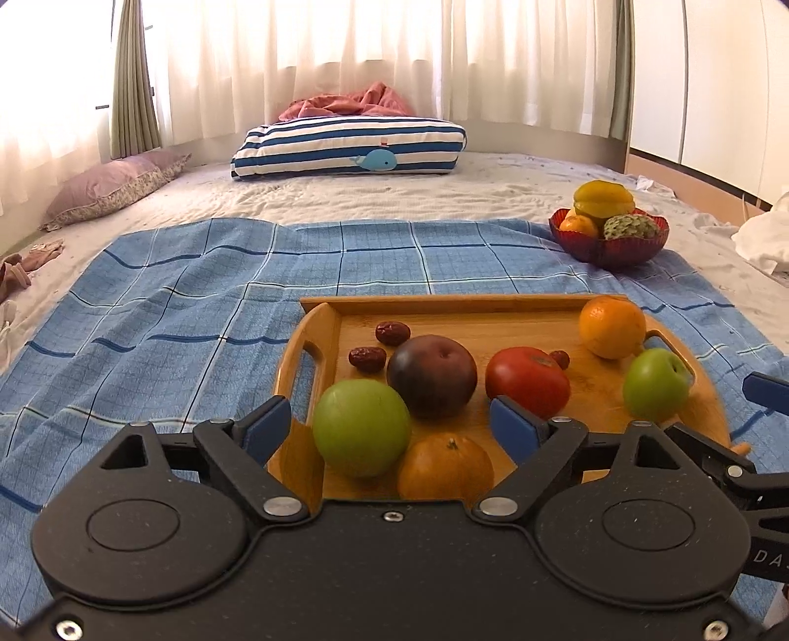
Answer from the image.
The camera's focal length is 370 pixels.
> Could you tell me whether the green fruit located at (360, 419) would fit into a gap 3.4 centimetres wide?
No
> How long would a straight line from the orange located at (612, 326) to the striped pillow located at (335, 143) be?
94.1 centimetres
> I need to know which of the orange located at (612, 326) and the green fruit located at (360, 419) is farther from the camera.
The orange
